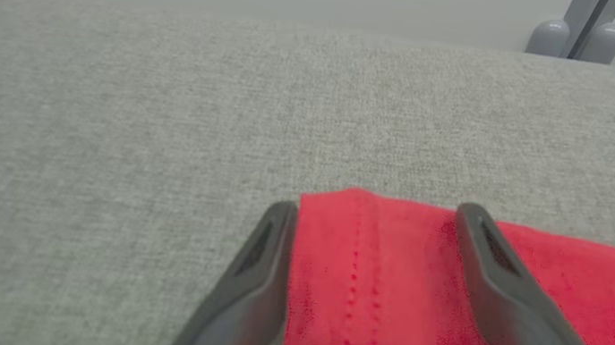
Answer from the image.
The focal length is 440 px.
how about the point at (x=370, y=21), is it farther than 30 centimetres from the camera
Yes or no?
Yes
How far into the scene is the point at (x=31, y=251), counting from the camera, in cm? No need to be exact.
12 centimetres
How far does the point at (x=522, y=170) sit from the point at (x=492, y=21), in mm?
377 millimetres
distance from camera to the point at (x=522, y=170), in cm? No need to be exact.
13 centimetres
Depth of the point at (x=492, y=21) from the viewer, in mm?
448 millimetres
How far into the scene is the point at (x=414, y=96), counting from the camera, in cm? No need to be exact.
16 centimetres
